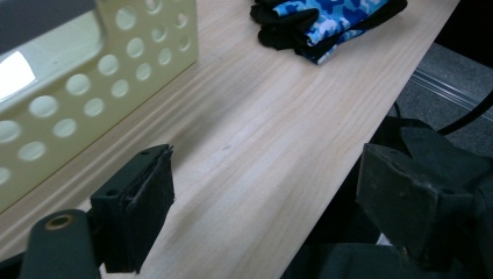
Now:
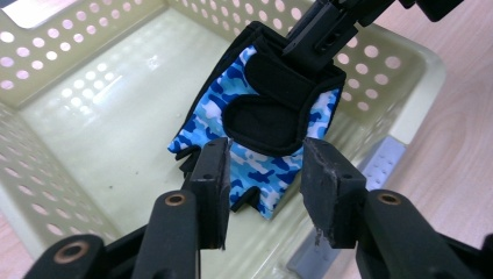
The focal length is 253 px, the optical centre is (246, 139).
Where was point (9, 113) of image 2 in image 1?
out of view
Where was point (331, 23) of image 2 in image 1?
moved
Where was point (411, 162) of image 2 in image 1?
[238, 101]
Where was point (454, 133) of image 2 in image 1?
[299, 73]
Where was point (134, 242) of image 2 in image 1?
on the gripper
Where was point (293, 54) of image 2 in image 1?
moved
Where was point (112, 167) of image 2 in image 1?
out of view
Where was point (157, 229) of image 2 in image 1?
on the gripper
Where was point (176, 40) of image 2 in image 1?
out of view
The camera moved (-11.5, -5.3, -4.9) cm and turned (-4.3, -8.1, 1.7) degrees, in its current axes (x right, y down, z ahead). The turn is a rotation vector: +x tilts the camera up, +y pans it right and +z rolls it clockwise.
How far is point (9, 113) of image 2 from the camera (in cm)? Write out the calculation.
Same point in image 1: out of view, so can't triangulate
Depth by eye ≈ 22.5 cm
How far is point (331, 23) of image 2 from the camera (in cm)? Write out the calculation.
Same point in image 1: it moved, so can't triangulate
Depth by eye ≈ 14.0 cm
